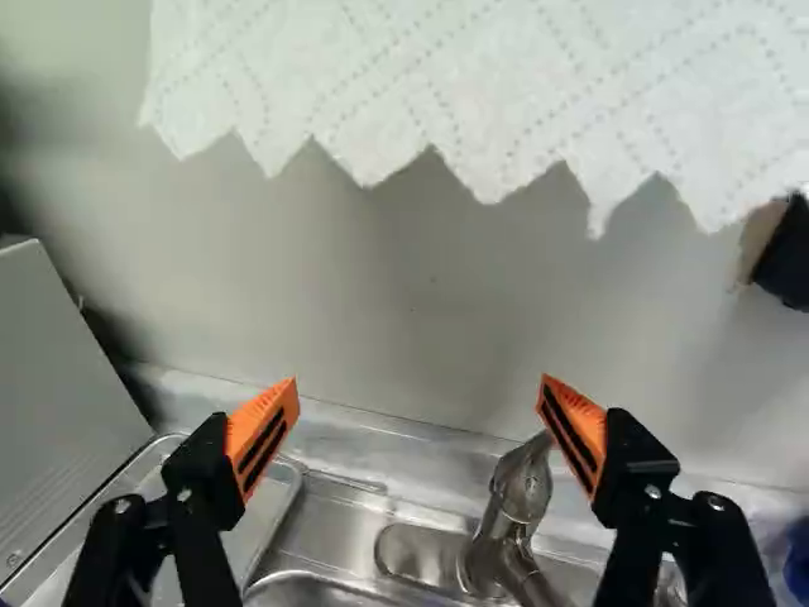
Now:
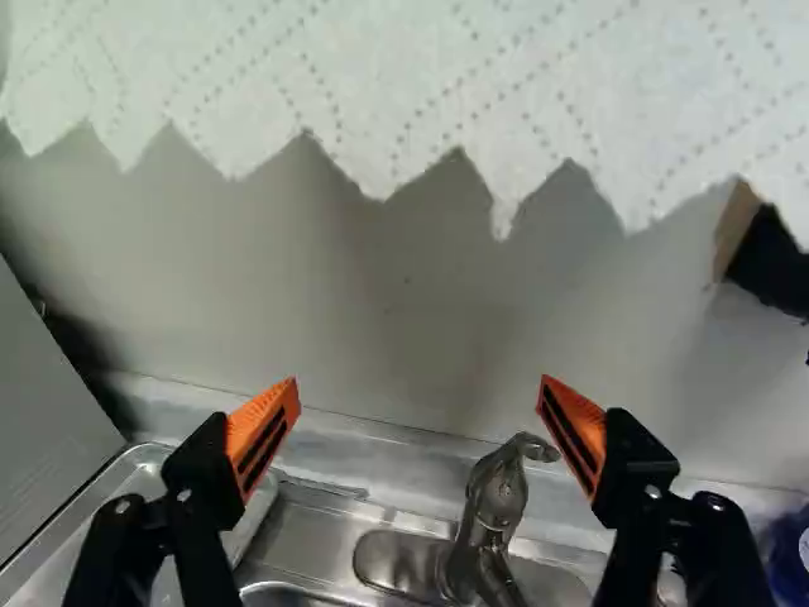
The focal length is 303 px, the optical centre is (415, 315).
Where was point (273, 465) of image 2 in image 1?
[292, 459]
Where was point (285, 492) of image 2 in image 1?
[306, 484]
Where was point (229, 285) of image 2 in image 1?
[260, 282]
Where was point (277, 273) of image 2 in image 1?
[307, 272]
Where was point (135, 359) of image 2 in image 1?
[164, 350]
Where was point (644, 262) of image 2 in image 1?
[669, 265]
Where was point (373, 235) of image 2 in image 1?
[403, 236]
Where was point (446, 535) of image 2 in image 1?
[464, 530]
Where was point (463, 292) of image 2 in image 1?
[489, 293]
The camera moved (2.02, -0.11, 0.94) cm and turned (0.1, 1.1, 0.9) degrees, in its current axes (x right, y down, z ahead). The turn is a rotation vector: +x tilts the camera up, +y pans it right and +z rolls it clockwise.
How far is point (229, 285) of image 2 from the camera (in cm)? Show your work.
Match in image 1: (260, 282)
Lens distortion: small
With the camera's turn undone = (260, 282) rotated by (-0.1, -1.1, -0.9) degrees = (252, 285)
Disparity in x = 252 − 229 = 23 px
Pixels from centre = 252 − 415 = -163 px
Depth = (focal length × move right − pixels from centre × move ahead) / disparity = (303 × 2.02 − (-163) × 0.94) / 23 = (612.06 − (-153.22)) / 23 = 765.28 / 23 = 33.3 cm
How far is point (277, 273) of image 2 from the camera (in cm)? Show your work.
Match in image 1: (307, 272)
Lens distortion: small
With the camera's turn undone = (307, 272) rotated by (-0.1, -1.1, -0.9) degrees = (300, 274)
Disparity in x = 300 − 277 = 23 px
Pixels from centre = 300 − 415 = -115 px
Depth = (focal length × move right − pixels from centre × move ahead) / disparity = (303 × 2.02 − (-115) × 0.94) / 23 = (612.06 − (-108.1)) / 23 = 720.16 / 23 = 31.3 cm
